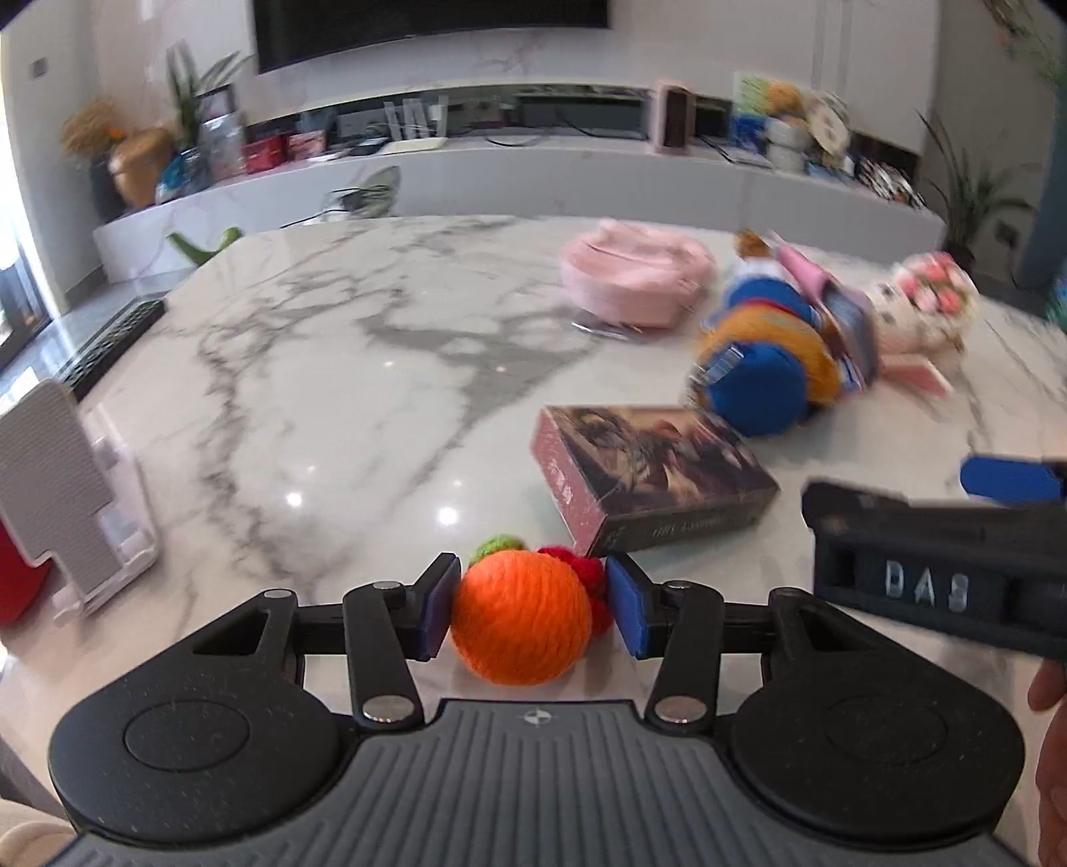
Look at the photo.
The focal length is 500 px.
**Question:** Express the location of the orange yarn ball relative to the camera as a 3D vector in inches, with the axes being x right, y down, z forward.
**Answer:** (-0.2, 1.7, 4.6)

